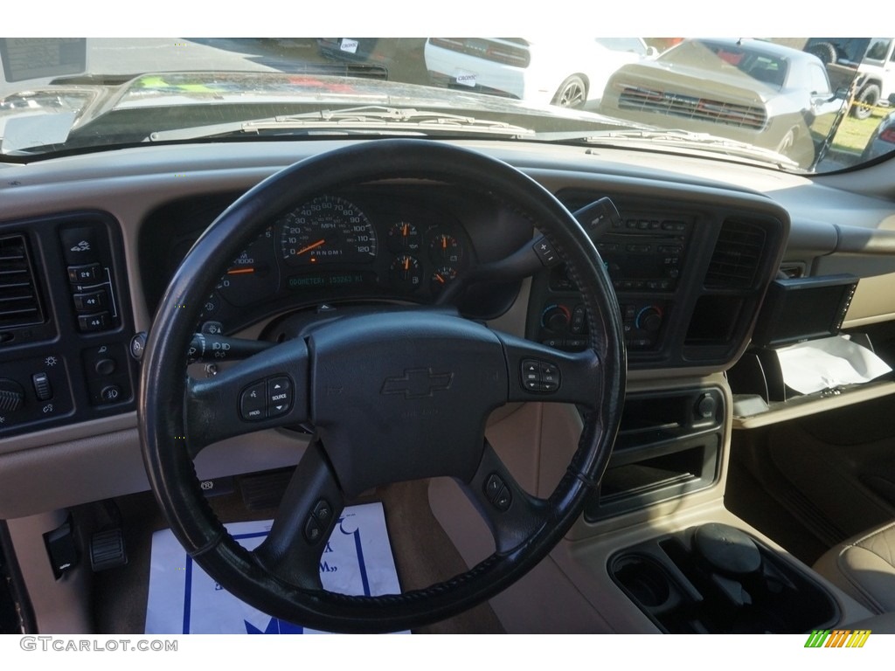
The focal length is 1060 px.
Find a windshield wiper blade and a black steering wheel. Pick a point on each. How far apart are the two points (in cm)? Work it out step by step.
Windshield wiper blade: at (353, 124), depth ≈ 124.9 cm
Black steering wheel: at (376, 401), depth ≈ 94.7 cm
Difference across the image ≈ 30.9 cm
Depth difference = 124.9 - 94.7 = 30.2 cm
Distance = √(difference across the image² + depth difference²) = √(30.9² + 30.2²) = 43.2 cm
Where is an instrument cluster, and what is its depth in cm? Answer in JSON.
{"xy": [346, 255], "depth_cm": 115.2}
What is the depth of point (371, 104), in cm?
125.3
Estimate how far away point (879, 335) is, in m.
1.70
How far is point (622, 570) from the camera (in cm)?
129.3
